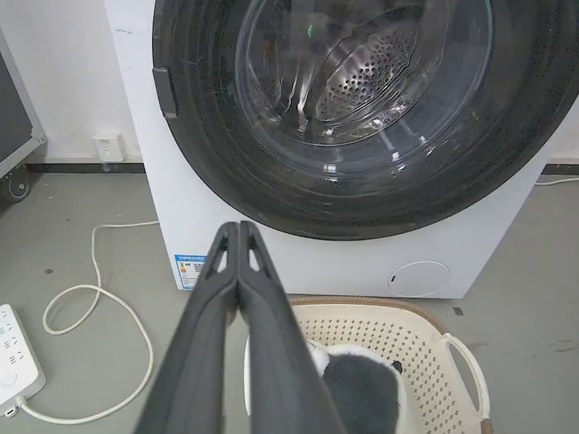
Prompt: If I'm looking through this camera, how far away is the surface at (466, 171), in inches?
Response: 17.4

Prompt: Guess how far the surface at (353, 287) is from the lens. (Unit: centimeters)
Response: 66.4

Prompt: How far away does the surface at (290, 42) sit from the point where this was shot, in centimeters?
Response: 39.7

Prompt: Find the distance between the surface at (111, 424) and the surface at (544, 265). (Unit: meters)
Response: 0.999

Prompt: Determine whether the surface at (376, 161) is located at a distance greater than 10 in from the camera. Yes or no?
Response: yes

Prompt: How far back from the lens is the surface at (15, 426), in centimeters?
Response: 46.1

